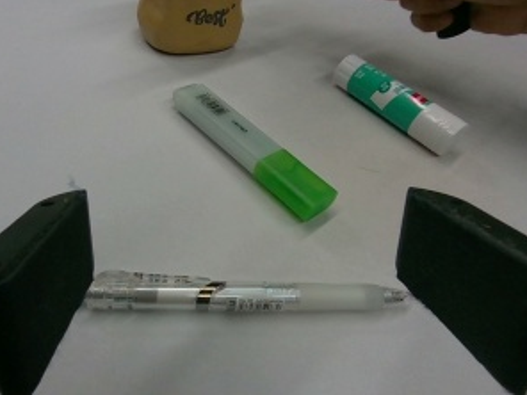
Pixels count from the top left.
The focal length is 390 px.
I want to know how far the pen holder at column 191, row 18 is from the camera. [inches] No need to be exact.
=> The distance from the camera to the pen holder at column 191, row 18 is 11 in.
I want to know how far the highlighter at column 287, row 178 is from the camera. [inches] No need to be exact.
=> The distance from the camera to the highlighter at column 287, row 178 is 8 in.
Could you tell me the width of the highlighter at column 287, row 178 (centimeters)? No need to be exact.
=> The highlighter at column 287, row 178 has a width of 2 cm.
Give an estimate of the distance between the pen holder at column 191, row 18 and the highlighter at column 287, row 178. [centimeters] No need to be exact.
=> The distance separating the pen holder at column 191, row 18 and the highlighter at column 287, row 178 is roughly 15 cm.
